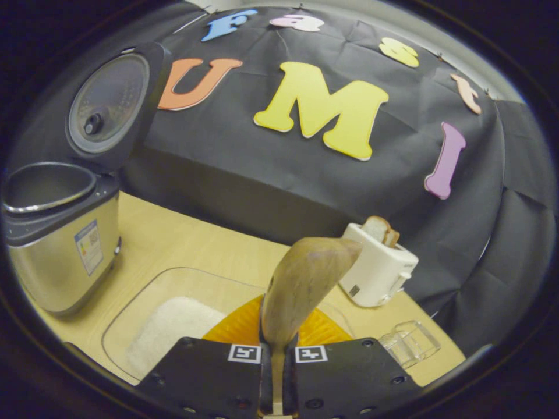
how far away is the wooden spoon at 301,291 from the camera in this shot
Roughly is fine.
74 mm.
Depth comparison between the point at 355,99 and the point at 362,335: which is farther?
The point at 355,99.
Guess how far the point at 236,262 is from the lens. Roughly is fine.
383 mm.
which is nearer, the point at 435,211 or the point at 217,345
The point at 217,345.
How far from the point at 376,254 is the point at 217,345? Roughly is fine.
387 mm.
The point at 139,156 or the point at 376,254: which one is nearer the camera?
The point at 376,254.
